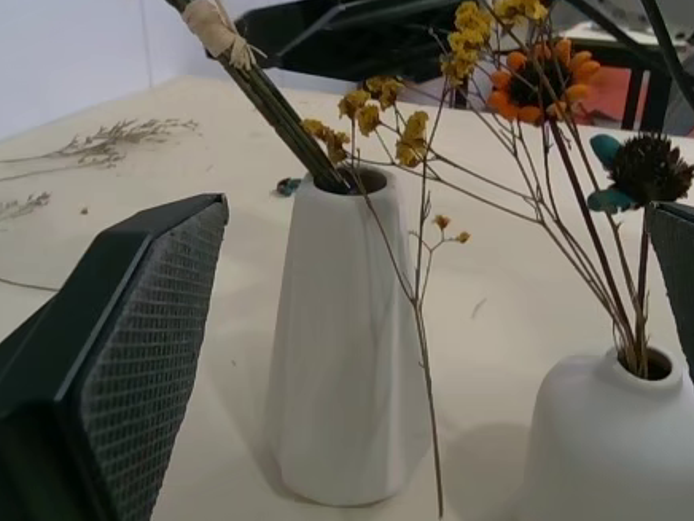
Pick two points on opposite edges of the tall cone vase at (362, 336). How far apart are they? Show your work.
True size ≈ 6.0 cm
Edge pixels: (274, 336), (416, 336)
Apparent size = 416 − 274 = 142 px
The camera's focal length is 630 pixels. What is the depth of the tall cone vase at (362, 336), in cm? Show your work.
Depth = focal length × true size / apparent size = 630 × 6.0 / 142 = 26.6 cm
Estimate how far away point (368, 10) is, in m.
0.257
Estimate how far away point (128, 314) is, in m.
0.067
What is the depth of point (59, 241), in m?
0.488
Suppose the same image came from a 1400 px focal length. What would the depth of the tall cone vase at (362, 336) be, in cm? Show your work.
Depth = focal length × true size / apparent size = 1400 × 6.0 / 142 = 59.2 cm
